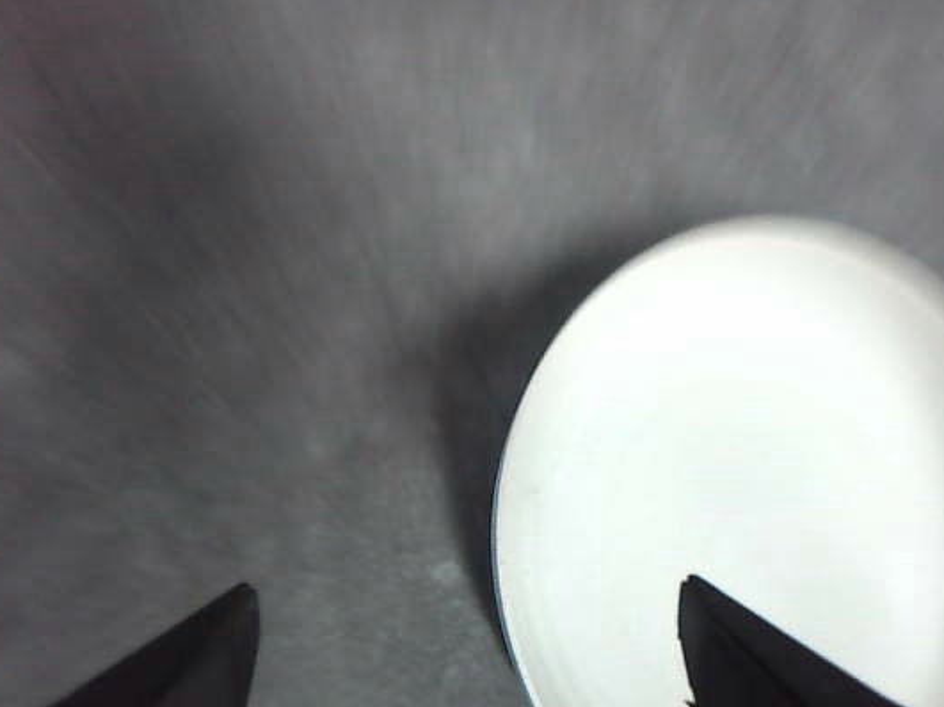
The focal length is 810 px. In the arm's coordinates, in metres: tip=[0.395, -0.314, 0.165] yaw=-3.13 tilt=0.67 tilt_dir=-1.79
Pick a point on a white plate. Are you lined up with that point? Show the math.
White plate: pixel (772, 413)
Going straight down, the gripper lands at: (397, 627)
Error right in the picture ≈ 0.133 m
Error up in the picture ≈ 0.074 m
Picture right, in the arm's axes = (cos(yaw), sin(yaw)) = (cos(-3.13), sin(-3.13)) = (-1.000, -0.012)
Picture up, in the arm's axes = (-sin(yaw), cos(yaw)) = (0.012, -1.000)
Move = error right × picture right + error up × picture up = 0.133 × (-1.000, -0.012) + 0.074 × (0.012, -1.000) = (-0.132, -0.076) m
Goal = tip + move = (0.395, -0.314) + (-0.132, -0.076) = (0.263, -0.390) m
Distance to move = √((-0.132)² + (-0.076)²) = 0.152 m
Lined up (within 0.02 m)? 0.152 ≥ 0.02, so no
